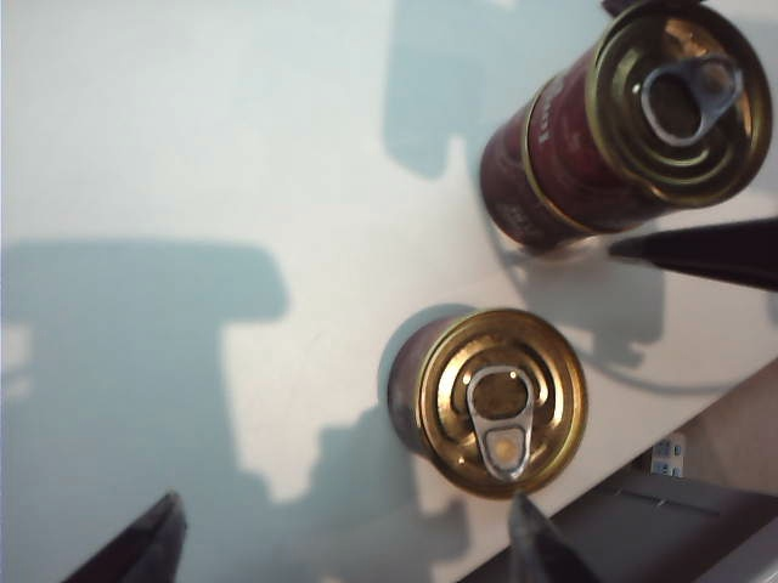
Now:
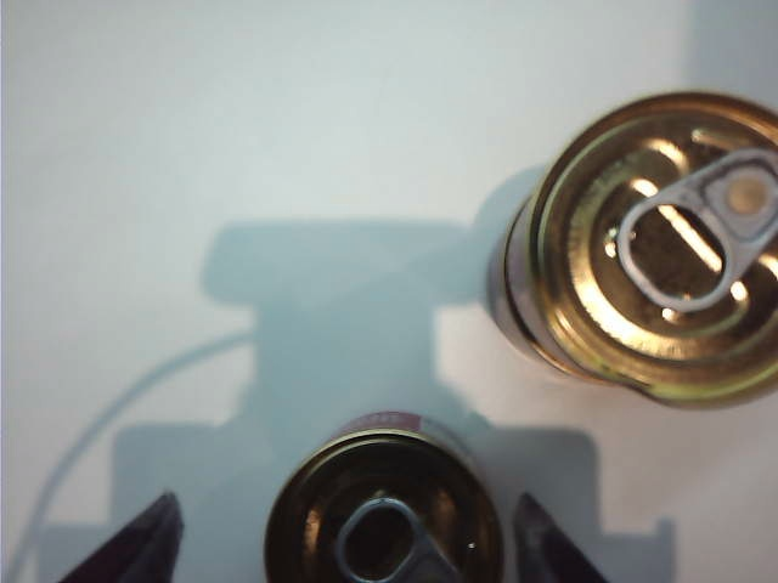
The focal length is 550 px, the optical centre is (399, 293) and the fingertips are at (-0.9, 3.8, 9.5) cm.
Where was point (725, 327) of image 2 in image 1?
[697, 161]
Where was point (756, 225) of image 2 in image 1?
[720, 99]
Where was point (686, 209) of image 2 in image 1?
[681, 80]
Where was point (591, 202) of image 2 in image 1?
[627, 63]
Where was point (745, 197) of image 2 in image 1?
[714, 81]
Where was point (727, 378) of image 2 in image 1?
[698, 192]
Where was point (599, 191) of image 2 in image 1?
[632, 56]
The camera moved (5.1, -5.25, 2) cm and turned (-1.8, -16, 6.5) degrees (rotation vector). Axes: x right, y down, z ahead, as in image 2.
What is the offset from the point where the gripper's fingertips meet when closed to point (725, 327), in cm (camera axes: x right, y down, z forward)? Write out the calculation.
Match in image 1: (697, 161)
Lens distortion: small
Without the rotation = (697, 161) rotated by (1.8, 16, -6.5) degrees = (919, 59)
Shift in y = 59 - 327 = -268 px
Pixels from centre = 59 - 293 = -234 px
Depth = (focal length * move down - pixels from centre * move ahead) / shift = (550 * (-5.25) - (-234) * 2) / (-268) = (-2887.5 - (-468)) / (-268) = -2419.5 / (-268) = 9.0 cm
Right of the camera = (x - centre x) * depth / focal length = (725 - 399) * 9.0 / 550 = 5.3 cm
Down from the camera = (y - centre y) * depth / focal length = (327 - 293) * 9.0 / 550 = 0.6 cm
From the fingertips = (right, down, depth) - fingertips = (5.3, 0.6, 9.0) - (-0.9, 3.8, 9.5) = (6.2, -3.2, -0.5) cm
Between the fingers? no
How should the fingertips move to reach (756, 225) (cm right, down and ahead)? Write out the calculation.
Match in image 1: (720, 99)
Lens distortion: small
Without the rotation = (720, 99) rotated by (1.8, 16, -6.5) degrees = (946, -25)
Shift in y = -25 - 225 = -250 px
Pixels from centre = -25 - 293 = -318 px
Depth = (focal length * move down - pixels from centre * move ahead) / shift = (550 * (-5.25) - (-318) * 2) / (-250) = (-2887.5 - (-636)) / (-250) = -2251.5 / (-250) = 9.0 cm
Right of the camera = (x - centre x) * depth / focal length = (756 - 399) * 9.0 / 550 = 5.8 cm
Down from the camera = (y - centre y) * depth / focal length = (225 - 293) * 9.0 / 550 = -1.1 cm
From the fingertips = (right, down, depth) - fingertips = (5.8, -1.1, 9.0) - (-0.9, 3.8, 9.5) = (6.7, -4.9, -0.5) cm
Between the fingers? no
